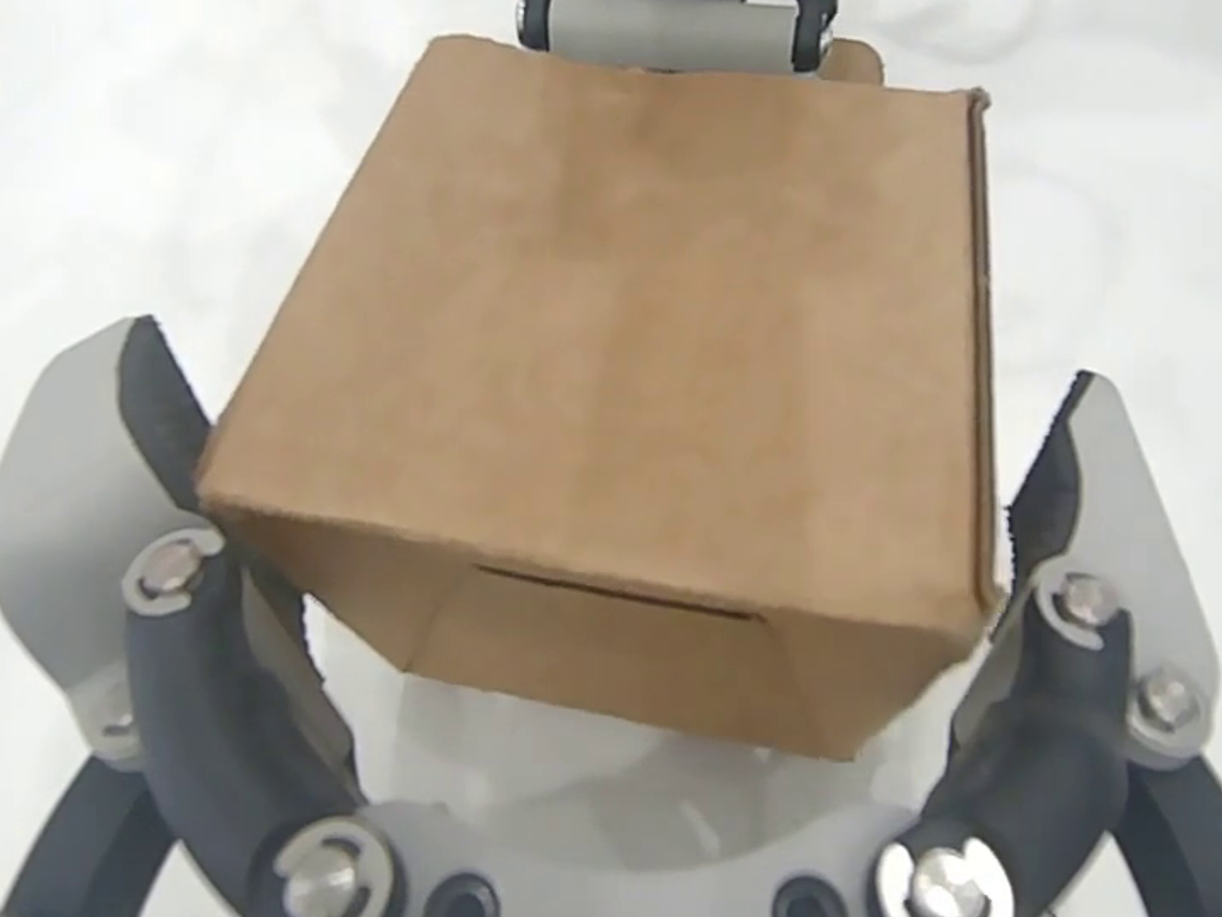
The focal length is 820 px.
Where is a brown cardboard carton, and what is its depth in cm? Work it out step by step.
Pixel: (647, 243)
Opposite edges: (291, 290), (992, 434)
Size in pixels = √((992 - 291)² + (434 - 290)²) = 716 px
Real size ≈ 8.4 cm
Distance = focal length · real size / size in pixels = 820 · 8.4 / 716 = 9.6 cm
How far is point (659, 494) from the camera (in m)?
0.084
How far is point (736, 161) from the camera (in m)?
0.110
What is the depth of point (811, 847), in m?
0.061
